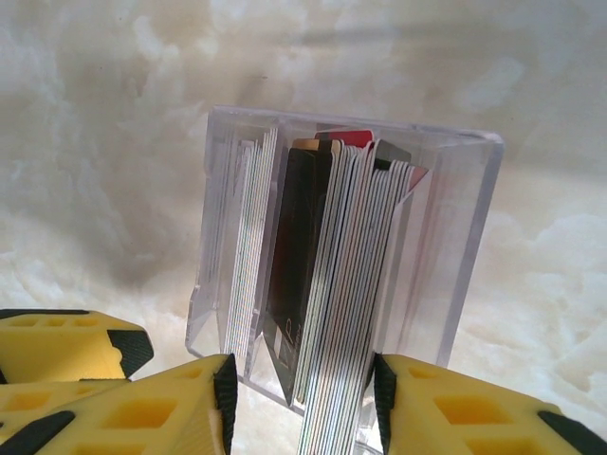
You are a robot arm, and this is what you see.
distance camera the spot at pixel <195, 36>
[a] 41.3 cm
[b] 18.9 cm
[b]

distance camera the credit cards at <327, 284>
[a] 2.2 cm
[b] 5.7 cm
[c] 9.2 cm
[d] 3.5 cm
[c]

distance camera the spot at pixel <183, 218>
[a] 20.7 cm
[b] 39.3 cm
[a]

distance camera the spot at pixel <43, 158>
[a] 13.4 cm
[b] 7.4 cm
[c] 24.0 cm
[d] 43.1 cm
[c]

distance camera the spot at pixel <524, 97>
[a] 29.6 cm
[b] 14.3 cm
[b]

